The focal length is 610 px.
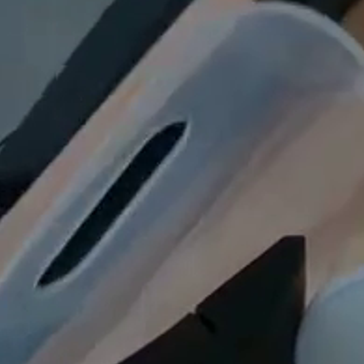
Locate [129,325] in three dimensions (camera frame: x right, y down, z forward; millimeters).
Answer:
(-16, 49, 216)

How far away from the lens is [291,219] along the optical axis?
0.187m

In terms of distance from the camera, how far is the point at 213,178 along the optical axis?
194mm

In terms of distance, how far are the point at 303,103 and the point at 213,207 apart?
45 millimetres

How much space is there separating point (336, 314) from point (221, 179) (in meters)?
0.120

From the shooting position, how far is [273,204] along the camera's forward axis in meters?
0.189

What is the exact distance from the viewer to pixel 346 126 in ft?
0.578

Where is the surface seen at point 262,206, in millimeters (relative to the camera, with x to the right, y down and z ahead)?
(26, 8, 191)

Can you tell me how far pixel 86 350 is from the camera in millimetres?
224

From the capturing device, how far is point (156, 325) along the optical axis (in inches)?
8.31

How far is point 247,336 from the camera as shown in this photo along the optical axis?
7.0 centimetres

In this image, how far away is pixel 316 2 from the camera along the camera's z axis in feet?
0.540

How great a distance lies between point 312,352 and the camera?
0.077 m

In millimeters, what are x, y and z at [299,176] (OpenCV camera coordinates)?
(36, -2, 184)
